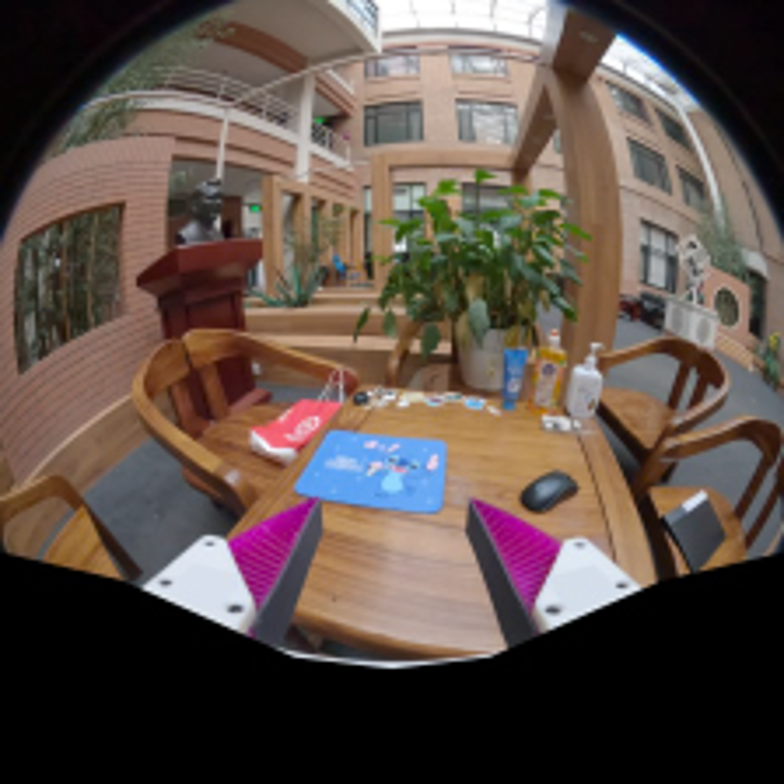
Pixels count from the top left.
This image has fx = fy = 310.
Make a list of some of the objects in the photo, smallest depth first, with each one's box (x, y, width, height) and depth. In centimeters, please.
1. black computer mouse: [522, 472, 56, 39], 44.6 cm
2. blue mouse pad: [294, 430, 150, 84], 55.6 cm
3. wooden chair: [133, 329, 207, 185], 57.6 cm
4. orange bottle: [528, 329, 39, 84], 67.2 cm
5. white pump bottle: [567, 343, 35, 77], 68.3 cm
6. blue tube: [504, 346, 24, 64], 71.7 cm
7. red paper bag: [248, 399, 92, 67], 87.6 cm
8. dark bust statue: [175, 178, 49, 67], 115.2 cm
9. wooden podium: [136, 238, 134, 182], 130.0 cm

